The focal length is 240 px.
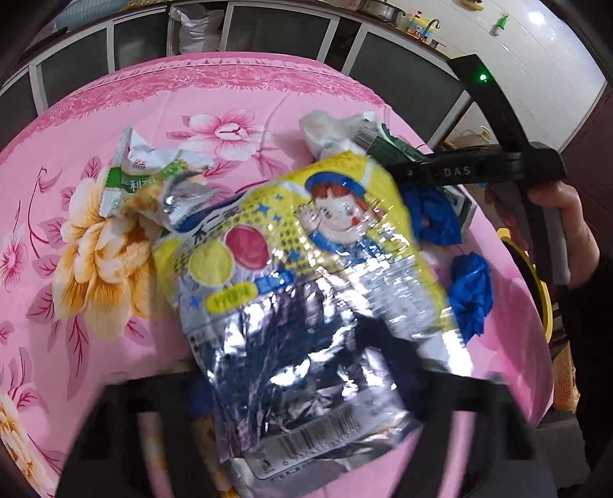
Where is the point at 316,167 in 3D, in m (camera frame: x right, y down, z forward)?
(0.006, -0.054, 0.128)

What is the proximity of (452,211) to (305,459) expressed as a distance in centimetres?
20.9

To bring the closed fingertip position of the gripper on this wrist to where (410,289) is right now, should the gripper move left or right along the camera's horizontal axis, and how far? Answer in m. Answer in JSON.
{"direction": "right", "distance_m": 0.058}

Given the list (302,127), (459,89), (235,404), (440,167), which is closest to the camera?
(235,404)

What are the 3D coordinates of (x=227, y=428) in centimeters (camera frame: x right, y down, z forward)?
(-3.3, 6.9, 7.5)

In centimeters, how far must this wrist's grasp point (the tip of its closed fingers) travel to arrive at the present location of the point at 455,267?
14.6

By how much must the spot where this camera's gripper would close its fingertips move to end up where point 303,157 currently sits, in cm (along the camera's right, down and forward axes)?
(-0.3, -12.7, 6.6)

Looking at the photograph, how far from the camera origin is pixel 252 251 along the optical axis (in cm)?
9.6

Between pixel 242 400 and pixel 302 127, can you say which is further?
pixel 302 127

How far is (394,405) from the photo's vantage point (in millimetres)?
97

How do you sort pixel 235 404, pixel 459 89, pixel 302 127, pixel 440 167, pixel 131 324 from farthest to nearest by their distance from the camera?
1. pixel 459 89
2. pixel 302 127
3. pixel 440 167
4. pixel 131 324
5. pixel 235 404

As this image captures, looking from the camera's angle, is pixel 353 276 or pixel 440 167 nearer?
pixel 353 276

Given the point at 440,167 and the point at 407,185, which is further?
the point at 407,185

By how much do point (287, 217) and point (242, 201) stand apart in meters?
0.024

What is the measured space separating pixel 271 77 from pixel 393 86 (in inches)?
36.74

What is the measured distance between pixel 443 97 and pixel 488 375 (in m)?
1.222

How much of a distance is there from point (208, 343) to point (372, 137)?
20.4cm

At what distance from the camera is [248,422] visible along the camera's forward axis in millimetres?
78

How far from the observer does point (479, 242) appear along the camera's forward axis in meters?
0.226

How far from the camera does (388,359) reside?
0.342ft

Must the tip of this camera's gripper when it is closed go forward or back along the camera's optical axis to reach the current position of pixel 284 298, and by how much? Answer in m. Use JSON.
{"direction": "back", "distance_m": 0.035}

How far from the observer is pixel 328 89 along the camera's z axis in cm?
31.2

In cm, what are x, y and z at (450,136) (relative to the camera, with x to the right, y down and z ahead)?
(111.7, -96.2, 138.8)

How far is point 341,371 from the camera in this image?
0.098 meters

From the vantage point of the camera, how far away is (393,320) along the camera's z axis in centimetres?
11.3

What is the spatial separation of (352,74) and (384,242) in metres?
1.187

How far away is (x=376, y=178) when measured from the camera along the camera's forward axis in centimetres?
13.9
